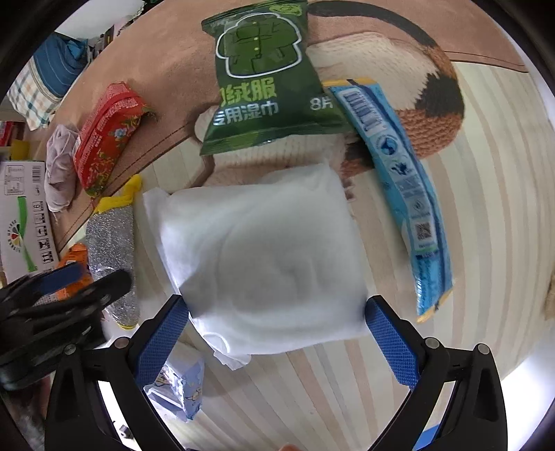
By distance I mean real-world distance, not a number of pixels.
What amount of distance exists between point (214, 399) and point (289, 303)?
20.1cm

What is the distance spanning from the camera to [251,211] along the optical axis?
10.5cm

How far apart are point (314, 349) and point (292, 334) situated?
0.07 m

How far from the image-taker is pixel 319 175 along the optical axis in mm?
106

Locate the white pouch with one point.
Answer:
(264,250)

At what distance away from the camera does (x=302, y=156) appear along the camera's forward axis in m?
0.14

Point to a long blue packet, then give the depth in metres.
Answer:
[395,180], 0.117 metres

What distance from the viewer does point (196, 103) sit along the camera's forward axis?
0.14 meters

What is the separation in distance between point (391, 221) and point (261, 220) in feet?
0.31

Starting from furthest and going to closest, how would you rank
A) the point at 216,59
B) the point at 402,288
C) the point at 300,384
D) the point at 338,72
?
the point at 300,384 > the point at 402,288 > the point at 338,72 > the point at 216,59

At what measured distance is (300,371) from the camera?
0.546 feet

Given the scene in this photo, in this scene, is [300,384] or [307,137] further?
[300,384]

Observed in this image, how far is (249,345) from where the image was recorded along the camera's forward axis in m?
0.11

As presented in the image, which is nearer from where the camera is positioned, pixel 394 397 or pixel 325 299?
pixel 325 299

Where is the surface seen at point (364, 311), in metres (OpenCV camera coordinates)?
(0.050, 0.043, 0.108)

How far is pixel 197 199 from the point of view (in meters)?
0.11

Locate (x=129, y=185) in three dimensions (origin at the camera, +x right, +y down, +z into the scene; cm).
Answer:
(-12.5, -4.3, 14.7)

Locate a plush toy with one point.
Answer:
(399, 69)

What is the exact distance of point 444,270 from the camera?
117mm

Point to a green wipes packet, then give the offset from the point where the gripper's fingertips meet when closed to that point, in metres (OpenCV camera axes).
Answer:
(264,76), offset (-0.008, -0.125, -0.034)

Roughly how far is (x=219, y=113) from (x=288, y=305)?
112mm
